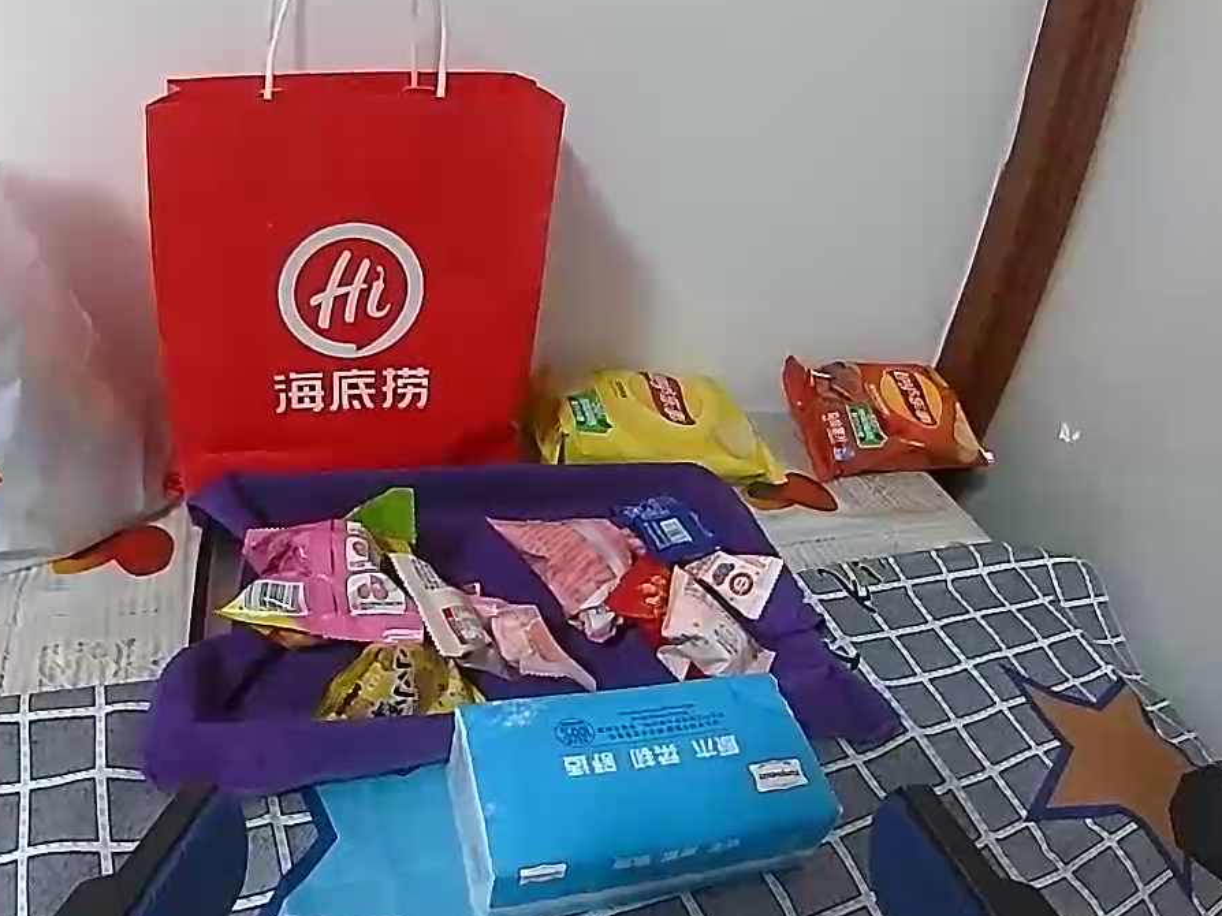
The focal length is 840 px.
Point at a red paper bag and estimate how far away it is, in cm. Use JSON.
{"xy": [349, 238], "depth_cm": 43.4}
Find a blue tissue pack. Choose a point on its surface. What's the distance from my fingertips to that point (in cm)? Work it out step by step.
Where the fingertips would meet: pixel (556, 781), depth ~ 13.1 cm
Blue tissue pack: pixel (591, 799), depth ~ 33.0 cm
Ahead = object depth - fingertip depth = 33.0 - 13.1 = 19.9 cm
Right of the fingertips ~ 1.4 cm
Down from the fingertips ~ 6.1 cm
Distance = sqrt(ahead**2 + right**2 + down**2) = sqrt(19.9**2 + 1.4**2 + 6.1**2) = 20.9 cm
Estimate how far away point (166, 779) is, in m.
0.355
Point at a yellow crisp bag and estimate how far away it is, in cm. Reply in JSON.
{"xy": [622, 417], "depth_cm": 59.8}
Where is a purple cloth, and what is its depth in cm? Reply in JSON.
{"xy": [212, 719], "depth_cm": 36.9}
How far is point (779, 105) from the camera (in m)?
0.558
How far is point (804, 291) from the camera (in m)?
0.678
